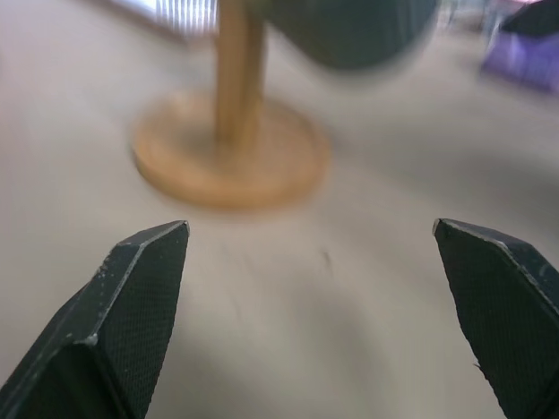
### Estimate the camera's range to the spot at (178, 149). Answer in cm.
about 18.3 centimeters

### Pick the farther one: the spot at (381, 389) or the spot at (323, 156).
the spot at (323, 156)

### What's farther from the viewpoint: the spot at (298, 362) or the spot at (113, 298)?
the spot at (298, 362)

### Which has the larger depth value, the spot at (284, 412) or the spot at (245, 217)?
the spot at (245, 217)

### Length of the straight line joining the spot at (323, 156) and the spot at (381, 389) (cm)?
about 13.5 centimeters

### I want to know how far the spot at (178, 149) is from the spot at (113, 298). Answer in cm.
about 13.2 centimeters

